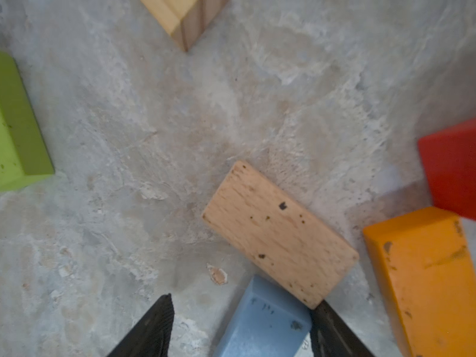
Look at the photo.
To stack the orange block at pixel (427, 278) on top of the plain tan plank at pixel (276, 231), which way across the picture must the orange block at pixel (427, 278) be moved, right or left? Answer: left
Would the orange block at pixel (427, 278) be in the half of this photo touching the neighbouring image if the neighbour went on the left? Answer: no
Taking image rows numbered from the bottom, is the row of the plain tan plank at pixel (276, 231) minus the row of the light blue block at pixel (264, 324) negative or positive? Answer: positive
